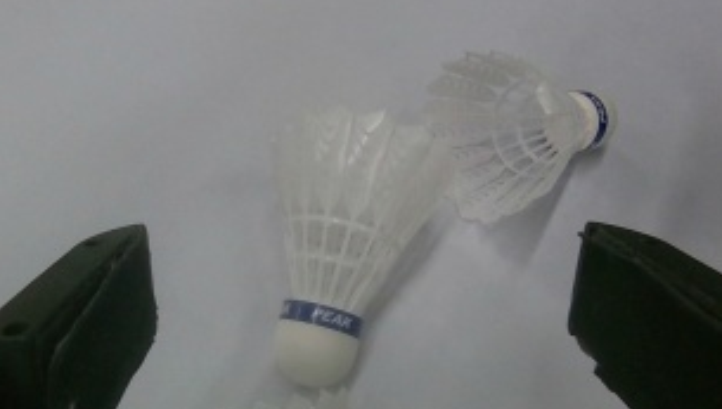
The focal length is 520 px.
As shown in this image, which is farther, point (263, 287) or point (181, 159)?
point (181, 159)

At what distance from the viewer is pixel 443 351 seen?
177mm

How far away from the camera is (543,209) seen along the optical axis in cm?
21.9

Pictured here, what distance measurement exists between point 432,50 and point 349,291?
160 mm

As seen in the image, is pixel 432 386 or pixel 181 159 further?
pixel 181 159

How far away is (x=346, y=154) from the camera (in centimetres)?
15.5

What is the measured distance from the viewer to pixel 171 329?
16.6cm

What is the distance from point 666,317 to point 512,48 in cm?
22.7

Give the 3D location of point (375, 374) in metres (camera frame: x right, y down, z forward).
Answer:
(0.004, 0.056, 0.168)

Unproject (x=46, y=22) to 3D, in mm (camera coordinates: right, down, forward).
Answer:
(-157, -91, 243)

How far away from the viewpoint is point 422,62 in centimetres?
26.3

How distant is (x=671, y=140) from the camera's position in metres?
0.25

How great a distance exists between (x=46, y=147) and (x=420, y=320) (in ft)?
0.54

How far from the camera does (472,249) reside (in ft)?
0.66

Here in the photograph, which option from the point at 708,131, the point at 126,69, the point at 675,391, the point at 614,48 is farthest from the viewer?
the point at 614,48

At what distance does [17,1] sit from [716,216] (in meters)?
0.34

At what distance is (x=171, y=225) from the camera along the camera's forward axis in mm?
188

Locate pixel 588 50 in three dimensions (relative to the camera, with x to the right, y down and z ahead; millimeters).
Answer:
(118, -81, 284)

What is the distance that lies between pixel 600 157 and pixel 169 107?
19.3cm

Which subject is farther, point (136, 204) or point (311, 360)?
point (136, 204)

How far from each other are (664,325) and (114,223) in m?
0.17

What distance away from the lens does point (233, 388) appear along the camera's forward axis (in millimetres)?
158

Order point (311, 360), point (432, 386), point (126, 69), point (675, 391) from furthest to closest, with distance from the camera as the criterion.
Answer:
point (126, 69), point (432, 386), point (311, 360), point (675, 391)
